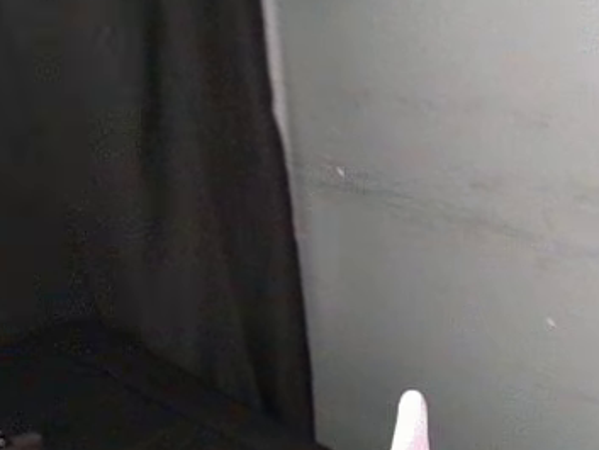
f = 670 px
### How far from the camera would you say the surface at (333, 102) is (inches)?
The surface at (333, 102) lies at roughly 36.3 inches from the camera.

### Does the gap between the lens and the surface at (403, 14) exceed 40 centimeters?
Yes.

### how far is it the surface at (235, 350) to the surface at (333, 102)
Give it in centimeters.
Taking depth into account, the surface at (235, 350) and the surface at (333, 102) are 43.6 centimeters apart.

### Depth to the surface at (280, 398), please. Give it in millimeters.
Relative to the camera, the surface at (280, 398) sits at a depth of 1112 millimeters.

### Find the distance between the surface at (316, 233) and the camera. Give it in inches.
The z-distance from the camera to the surface at (316, 233) is 40.4 inches.

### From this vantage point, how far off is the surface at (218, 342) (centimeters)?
The surface at (218, 342) is at a depth of 108.2 centimeters.

